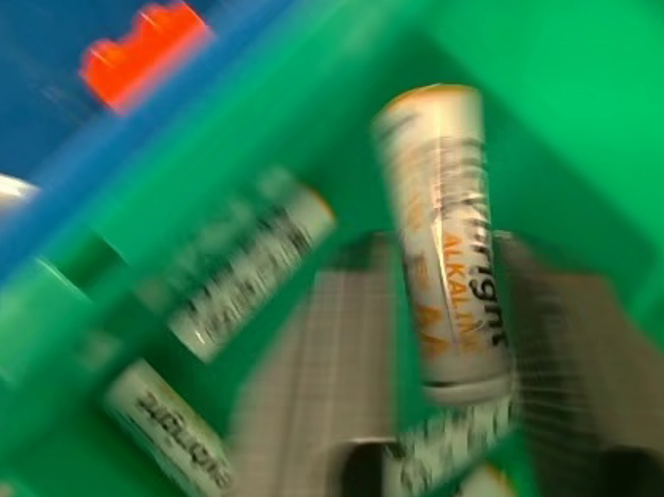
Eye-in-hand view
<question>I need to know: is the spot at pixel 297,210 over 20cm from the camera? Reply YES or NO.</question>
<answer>NO</answer>
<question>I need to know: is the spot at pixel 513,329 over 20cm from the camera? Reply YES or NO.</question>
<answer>NO</answer>
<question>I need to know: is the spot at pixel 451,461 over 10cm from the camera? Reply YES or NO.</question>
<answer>YES</answer>
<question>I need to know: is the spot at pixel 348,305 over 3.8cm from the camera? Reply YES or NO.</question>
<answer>YES</answer>
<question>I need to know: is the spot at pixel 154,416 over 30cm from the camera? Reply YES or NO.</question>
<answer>NO</answer>
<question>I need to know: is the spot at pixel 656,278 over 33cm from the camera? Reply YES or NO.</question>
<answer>NO</answer>
